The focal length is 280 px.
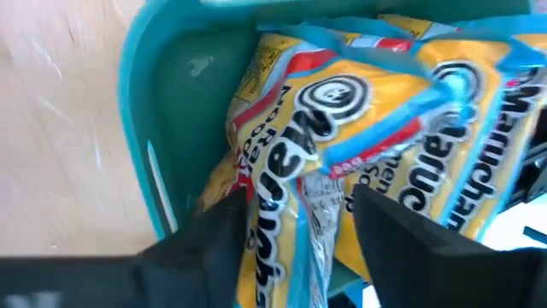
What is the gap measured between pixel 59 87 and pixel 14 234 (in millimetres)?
82

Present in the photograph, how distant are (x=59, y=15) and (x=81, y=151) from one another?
0.214 ft

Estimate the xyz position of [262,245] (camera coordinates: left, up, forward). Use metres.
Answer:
(0.003, -0.028, 0.086)

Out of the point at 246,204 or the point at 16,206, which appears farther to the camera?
the point at 16,206

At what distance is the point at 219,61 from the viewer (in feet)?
0.53

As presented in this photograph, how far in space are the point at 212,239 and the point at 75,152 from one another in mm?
123

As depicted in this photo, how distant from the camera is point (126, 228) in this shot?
16.9 cm

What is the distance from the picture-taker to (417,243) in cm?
6.3

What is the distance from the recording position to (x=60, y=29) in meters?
0.13

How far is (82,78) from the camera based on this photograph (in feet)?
0.45

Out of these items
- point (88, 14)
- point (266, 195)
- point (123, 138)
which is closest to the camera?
point (266, 195)

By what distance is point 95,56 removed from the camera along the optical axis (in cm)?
13.7

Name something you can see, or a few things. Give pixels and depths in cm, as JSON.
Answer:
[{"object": "noodle packets", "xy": [359, 128], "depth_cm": 8.7}, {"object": "teal bin", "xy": [163, 112], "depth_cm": 15.9}]

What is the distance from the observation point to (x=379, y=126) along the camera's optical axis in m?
0.09

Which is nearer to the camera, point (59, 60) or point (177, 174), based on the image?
point (59, 60)

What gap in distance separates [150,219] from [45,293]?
0.14m

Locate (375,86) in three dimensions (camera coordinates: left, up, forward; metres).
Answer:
(-0.033, 0.022, 0.090)

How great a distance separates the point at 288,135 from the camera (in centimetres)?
8.6
